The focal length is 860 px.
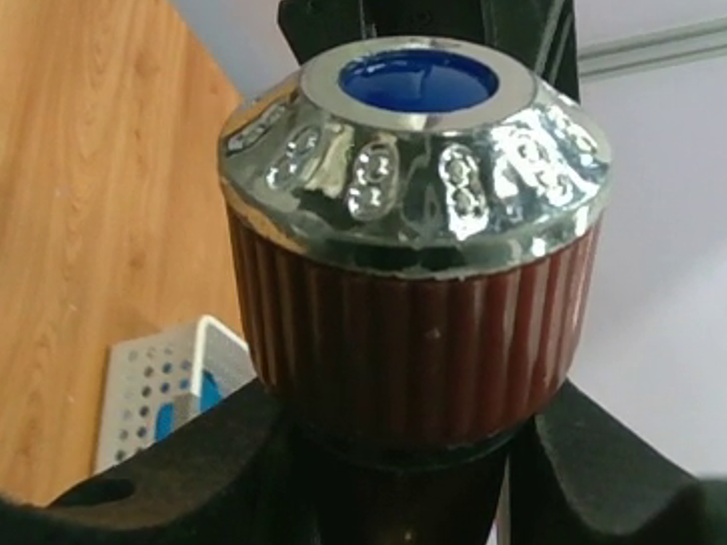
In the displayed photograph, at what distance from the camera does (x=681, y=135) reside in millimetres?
918

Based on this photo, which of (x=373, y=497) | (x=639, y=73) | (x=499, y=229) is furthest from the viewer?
(x=639, y=73)

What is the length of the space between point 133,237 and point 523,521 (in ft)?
2.228

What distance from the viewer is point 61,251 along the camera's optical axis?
63.7 cm

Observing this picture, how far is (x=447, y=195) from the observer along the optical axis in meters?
0.071

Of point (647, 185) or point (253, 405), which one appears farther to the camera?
point (647, 185)

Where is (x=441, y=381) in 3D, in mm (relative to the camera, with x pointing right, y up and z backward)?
(7, -10, -79)

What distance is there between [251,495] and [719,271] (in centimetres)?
84.2

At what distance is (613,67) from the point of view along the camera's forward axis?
0.976m

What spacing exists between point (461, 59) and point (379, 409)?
3.6 centimetres

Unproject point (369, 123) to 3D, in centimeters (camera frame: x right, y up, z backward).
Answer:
(0.1, 1.3, -7.3)

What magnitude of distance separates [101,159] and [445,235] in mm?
672

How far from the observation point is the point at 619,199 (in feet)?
2.979

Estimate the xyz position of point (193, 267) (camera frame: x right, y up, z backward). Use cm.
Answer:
(-15.4, 0.6, -81.8)

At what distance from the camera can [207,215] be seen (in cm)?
86.4

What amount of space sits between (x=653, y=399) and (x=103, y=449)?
1.594ft

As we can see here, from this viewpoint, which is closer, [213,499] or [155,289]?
[213,499]

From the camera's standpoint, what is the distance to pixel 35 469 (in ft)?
1.898

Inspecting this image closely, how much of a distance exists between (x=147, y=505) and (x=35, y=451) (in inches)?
21.71

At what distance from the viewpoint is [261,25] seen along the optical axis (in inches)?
36.60

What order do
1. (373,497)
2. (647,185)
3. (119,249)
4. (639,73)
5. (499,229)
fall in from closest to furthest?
(499,229) → (373,497) → (119,249) → (647,185) → (639,73)

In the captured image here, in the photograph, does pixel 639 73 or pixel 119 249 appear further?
pixel 639 73

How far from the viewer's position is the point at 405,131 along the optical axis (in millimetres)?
72
